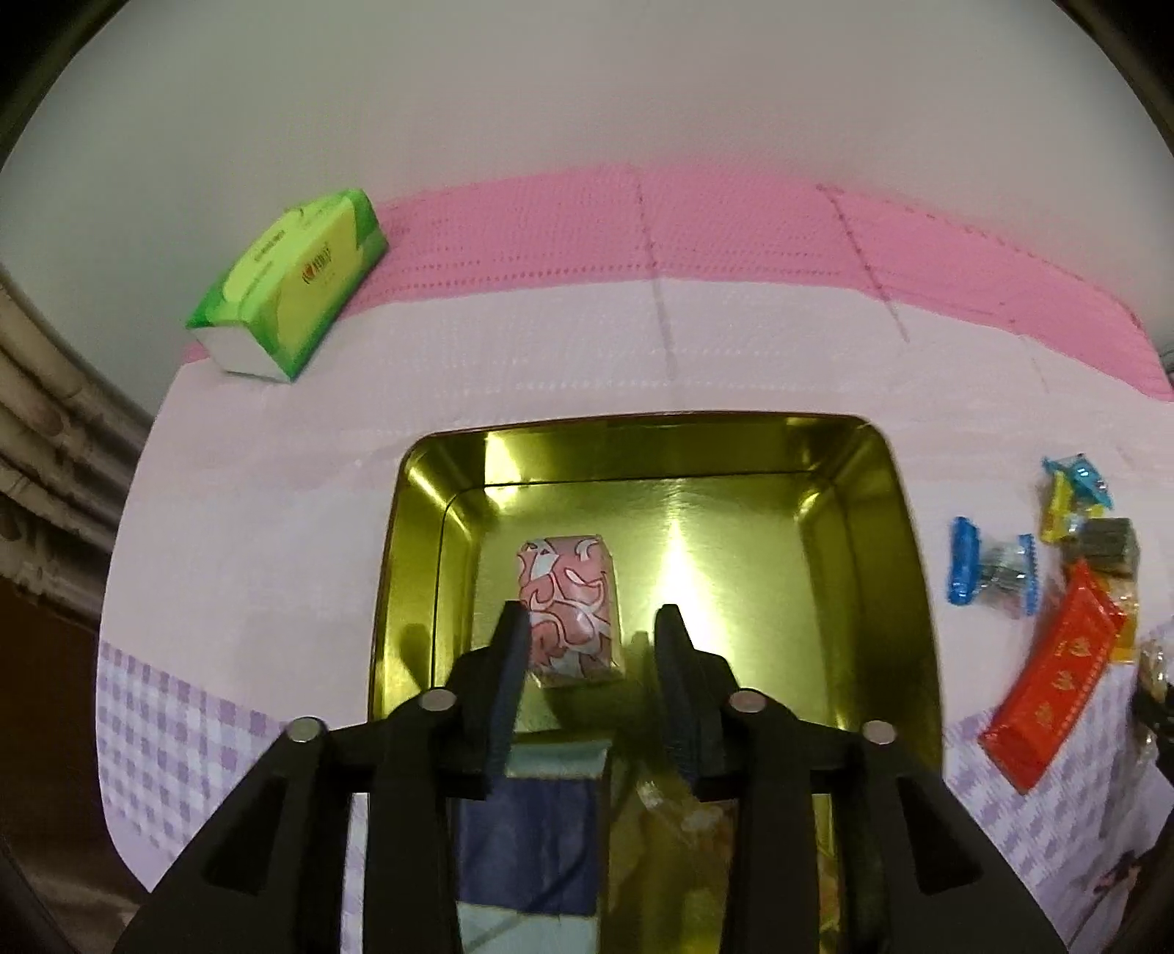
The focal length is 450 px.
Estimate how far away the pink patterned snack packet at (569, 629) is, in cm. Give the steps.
Real size ≈ 5.1 cm
Edges: (561, 537), (574, 683)
Size in the image = √((574 − 561)² + (683 − 537)²) = 147 px
Depth = focal length × real size ÷ size in the image = 450 × 5.1 ÷ 147 = 15.6 cm
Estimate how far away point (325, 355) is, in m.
0.244
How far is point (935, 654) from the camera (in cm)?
10.3
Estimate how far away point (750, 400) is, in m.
0.202
